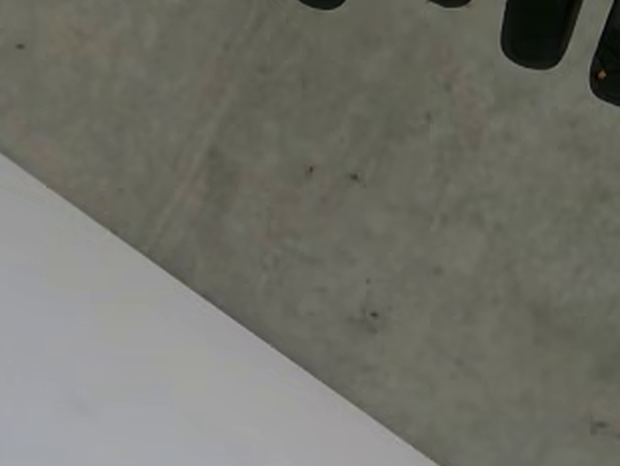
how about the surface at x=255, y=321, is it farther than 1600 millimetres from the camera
nope

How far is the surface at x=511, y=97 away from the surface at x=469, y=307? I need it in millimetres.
172

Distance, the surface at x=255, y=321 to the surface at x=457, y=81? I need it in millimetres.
272

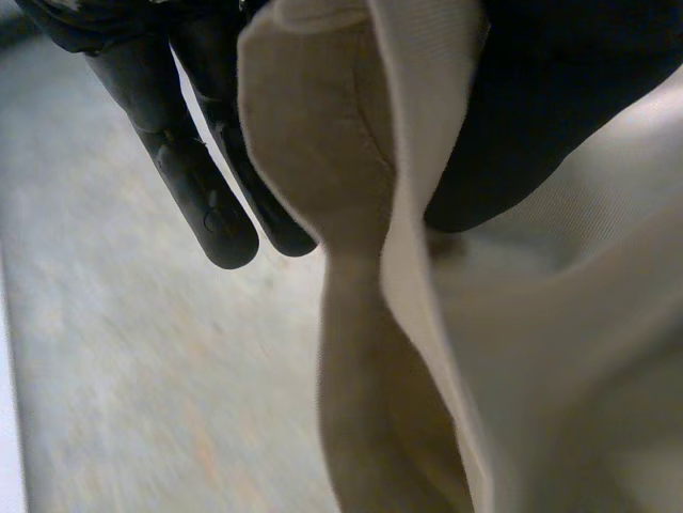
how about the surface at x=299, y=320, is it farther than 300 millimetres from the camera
yep

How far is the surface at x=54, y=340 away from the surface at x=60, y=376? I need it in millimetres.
64

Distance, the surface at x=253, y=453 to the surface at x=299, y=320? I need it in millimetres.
187

